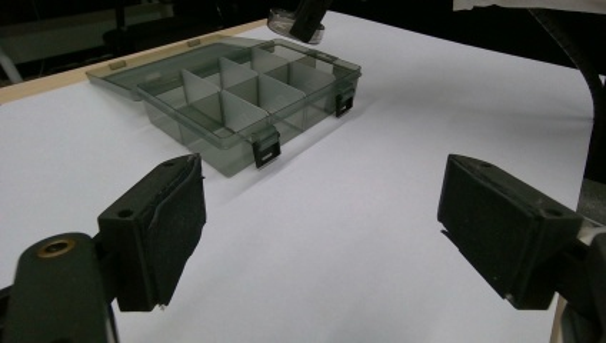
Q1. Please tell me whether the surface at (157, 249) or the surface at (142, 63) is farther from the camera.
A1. surface at (142, 63)

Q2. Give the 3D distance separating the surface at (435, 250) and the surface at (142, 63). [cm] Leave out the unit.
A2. 41.6

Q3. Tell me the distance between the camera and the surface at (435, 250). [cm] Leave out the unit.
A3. 21.4

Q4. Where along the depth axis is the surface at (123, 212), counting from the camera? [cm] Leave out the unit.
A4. 6.8

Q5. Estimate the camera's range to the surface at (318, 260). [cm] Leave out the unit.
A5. 20.3

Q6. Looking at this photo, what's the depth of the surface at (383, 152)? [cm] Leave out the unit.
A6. 29.8

